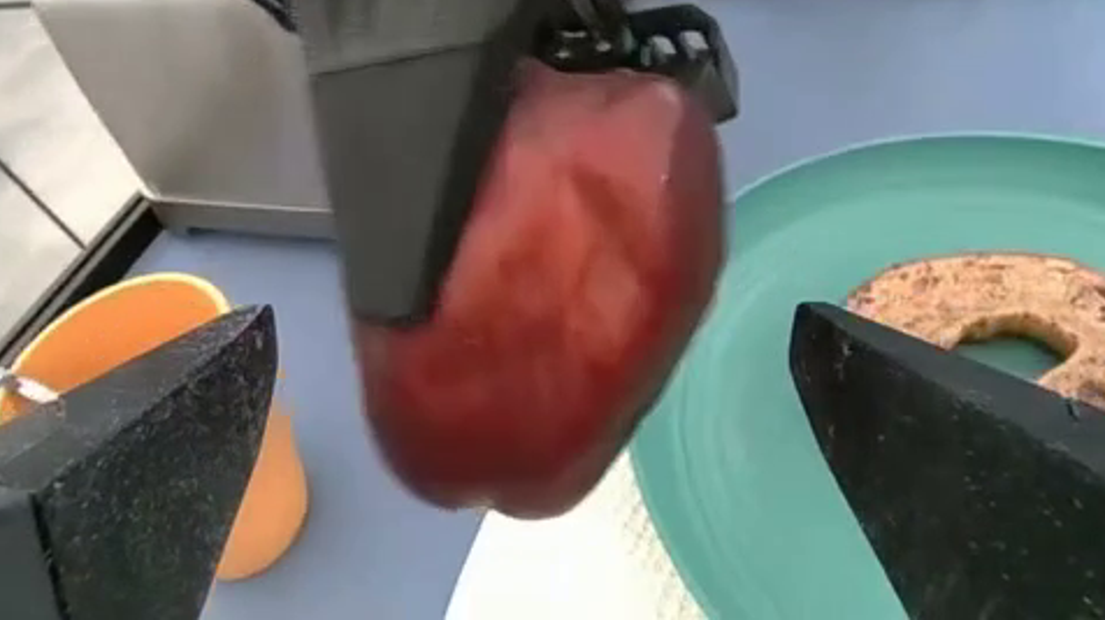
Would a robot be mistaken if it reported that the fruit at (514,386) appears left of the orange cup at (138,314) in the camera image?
yes
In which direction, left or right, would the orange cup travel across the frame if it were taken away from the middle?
left
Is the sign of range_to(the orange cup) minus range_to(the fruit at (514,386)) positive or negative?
positive
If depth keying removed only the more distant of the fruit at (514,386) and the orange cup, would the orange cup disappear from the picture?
yes
